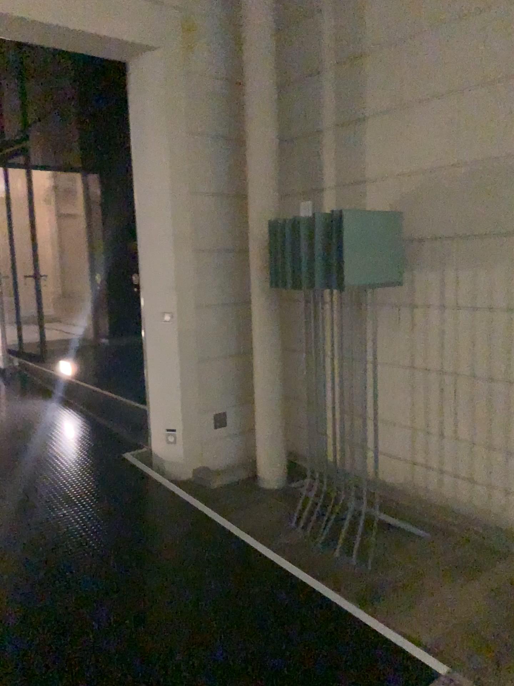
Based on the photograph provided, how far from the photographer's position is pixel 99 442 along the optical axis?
14.6ft

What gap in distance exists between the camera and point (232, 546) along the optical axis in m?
2.99

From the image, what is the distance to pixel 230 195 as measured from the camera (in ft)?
14.0

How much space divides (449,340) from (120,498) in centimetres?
222

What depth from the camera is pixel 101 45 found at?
11.8 ft

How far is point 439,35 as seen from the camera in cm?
323

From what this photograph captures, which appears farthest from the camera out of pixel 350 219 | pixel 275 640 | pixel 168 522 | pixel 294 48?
pixel 294 48

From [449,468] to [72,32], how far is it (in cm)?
349

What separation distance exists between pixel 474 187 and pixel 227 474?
2.61 metres

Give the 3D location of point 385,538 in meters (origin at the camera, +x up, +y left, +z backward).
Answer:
(-1.13, -0.72, -3.18)

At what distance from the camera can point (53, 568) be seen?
2.78 meters

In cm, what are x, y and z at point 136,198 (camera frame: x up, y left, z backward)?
(94, 82, -390)

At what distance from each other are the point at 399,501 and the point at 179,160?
2.69 meters

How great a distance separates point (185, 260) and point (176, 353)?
67cm

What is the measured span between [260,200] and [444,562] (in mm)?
2445

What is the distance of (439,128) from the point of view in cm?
330

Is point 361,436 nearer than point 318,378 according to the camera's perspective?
Yes

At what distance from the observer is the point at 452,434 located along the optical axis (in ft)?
11.3

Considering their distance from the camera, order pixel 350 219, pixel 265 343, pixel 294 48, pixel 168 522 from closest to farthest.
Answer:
1. pixel 350 219
2. pixel 168 522
3. pixel 265 343
4. pixel 294 48

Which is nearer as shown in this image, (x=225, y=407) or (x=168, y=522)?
(x=168, y=522)

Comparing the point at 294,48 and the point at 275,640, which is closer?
the point at 275,640

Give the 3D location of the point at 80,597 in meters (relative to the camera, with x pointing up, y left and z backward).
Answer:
(-1.17, 0.79, -2.55)

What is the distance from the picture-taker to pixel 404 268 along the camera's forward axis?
3523 mm
